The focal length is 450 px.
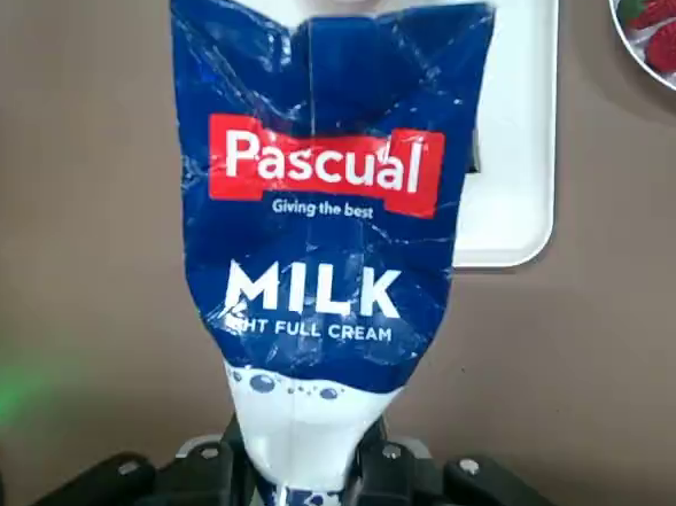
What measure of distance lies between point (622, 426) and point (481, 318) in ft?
0.462

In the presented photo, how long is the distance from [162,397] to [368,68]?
46.3cm

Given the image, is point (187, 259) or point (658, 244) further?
point (658, 244)

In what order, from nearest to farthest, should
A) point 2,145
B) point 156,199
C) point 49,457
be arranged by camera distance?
point 156,199 → point 2,145 → point 49,457

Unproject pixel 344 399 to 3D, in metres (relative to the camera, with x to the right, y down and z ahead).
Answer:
(0.001, 0.032, 0.096)

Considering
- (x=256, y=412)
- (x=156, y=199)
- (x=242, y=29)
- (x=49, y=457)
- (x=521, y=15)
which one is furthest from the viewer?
(x=49, y=457)

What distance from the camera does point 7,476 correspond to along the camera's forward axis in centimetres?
53.2

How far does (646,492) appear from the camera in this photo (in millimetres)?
358

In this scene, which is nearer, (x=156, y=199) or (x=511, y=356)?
(x=511, y=356)

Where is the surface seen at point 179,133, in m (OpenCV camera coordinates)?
(-0.029, -0.022, 0.082)

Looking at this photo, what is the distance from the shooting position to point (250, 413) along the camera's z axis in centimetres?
10.0

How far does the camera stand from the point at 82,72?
412 millimetres

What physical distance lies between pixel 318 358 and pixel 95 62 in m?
0.430

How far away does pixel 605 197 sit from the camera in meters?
0.328

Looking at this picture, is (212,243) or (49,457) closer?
(212,243)

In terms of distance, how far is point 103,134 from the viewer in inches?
16.47

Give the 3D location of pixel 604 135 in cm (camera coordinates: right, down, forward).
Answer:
(19.3, -8.5, 32.1)

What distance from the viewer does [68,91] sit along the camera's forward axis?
41.9cm

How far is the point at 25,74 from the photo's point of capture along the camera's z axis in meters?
0.427

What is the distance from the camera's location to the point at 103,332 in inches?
18.13

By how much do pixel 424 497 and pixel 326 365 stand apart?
35 mm

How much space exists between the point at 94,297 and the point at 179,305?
0.099 metres

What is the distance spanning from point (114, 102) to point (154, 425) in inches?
12.89
